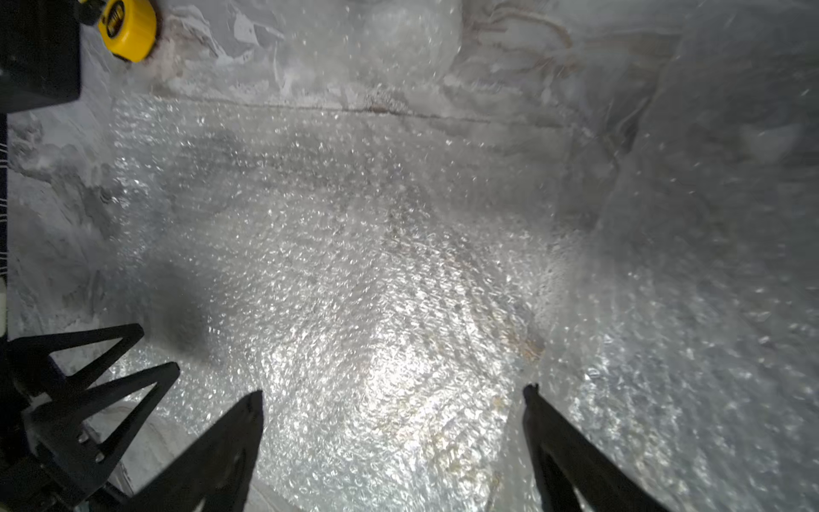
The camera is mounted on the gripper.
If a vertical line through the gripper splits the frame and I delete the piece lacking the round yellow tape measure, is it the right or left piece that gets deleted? Right
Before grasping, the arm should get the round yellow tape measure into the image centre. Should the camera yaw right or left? Left
